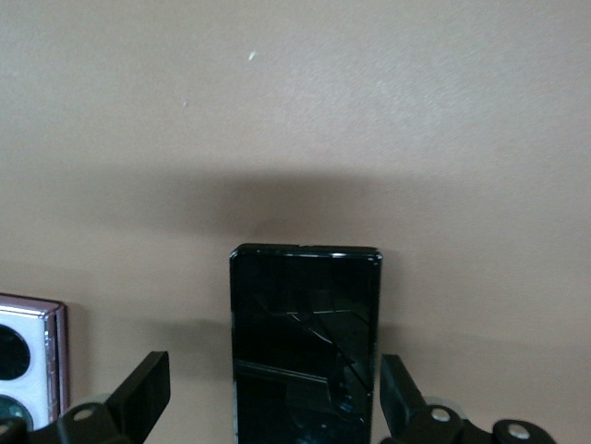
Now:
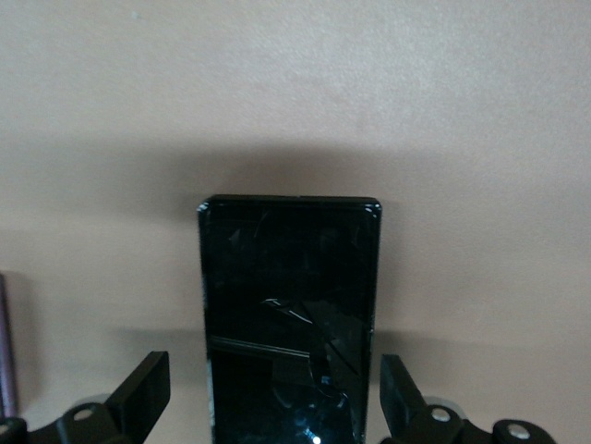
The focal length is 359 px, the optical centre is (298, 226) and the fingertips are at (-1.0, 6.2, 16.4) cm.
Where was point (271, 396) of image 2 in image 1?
[288, 417]
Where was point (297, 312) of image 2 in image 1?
[317, 330]
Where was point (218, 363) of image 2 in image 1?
[242, 386]
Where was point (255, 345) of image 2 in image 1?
[275, 369]
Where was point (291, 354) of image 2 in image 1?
[308, 379]
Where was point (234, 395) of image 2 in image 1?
[255, 414]
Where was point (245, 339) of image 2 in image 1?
[266, 364]
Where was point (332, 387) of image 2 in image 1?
[351, 413]
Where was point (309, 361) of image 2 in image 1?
[327, 384]
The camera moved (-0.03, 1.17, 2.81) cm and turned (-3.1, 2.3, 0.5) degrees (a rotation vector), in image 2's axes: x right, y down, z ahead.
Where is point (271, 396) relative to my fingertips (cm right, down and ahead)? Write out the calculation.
In image 1: (288, 417)
Lens distortion: small
With the camera's turn undone = (288, 417) rotated by (3.1, -2.3, -0.5) degrees = (276, 393)
Parallax in x = 276 - 271 = 5 px, too small to triangulate
Estimated depth ≈ 15.5 cm
Right of the camera = (x - centre x) * depth / focal length = (271 - 298) * 15.5 / 359 = -1.2 cm
Down from the camera = (y - centre y) * depth / focal length = (396 - 226) * 15.5 / 359 = 7.3 cm
From the fingertips = (right, down, depth) - fingertips = (-1.2, 7.3, 15.5) - (-1.0, 6.2, 16.4) = (-0.2, 1.1, -0.9) cm
Between the fingers? maybe
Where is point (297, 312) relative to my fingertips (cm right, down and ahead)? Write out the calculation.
In image 1: (317, 330)
Lens distortion: small
With the camera's turn undone = (317, 330) rotated by (3.1, -2.3, -0.5) degrees = (303, 309)
Parallax in x = 303 - 297 = 6 px, too small to triangulate
Estimated depth ≈ 14.4 cm
Right of the camera = (x - centre x) * depth / focal length = (297 - 298) * 14.4 / 359 = 0.0 cm
Down from the camera = (y - centre y) * depth / focal length = (312 - 226) * 14.4 / 359 = 3.4 cm
From the fingertips = (right, down, depth) - fingertips = (0.0, 3.4, 14.4) - (-1.0, 6.2, 16.4) = (1.0, -2.8, -2.0) cm
Between the fingers? no
